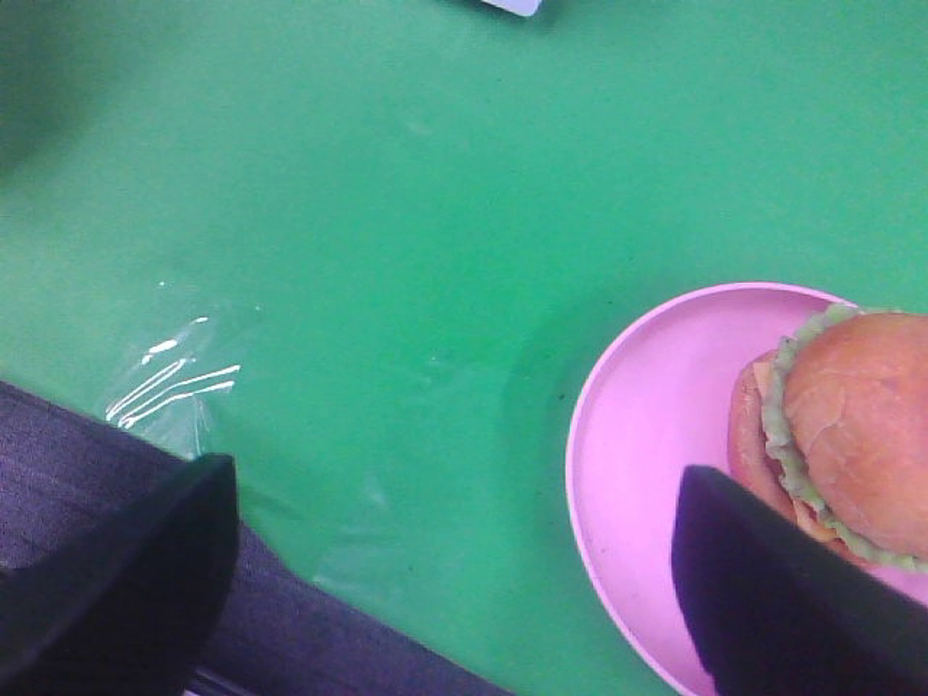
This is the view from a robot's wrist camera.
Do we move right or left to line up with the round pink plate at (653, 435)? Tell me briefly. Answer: My answer: right.
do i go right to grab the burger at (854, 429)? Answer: Yes.
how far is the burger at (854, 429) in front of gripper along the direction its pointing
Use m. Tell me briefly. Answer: Approx. 0.14 m.
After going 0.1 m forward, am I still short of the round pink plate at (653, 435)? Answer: Yes.
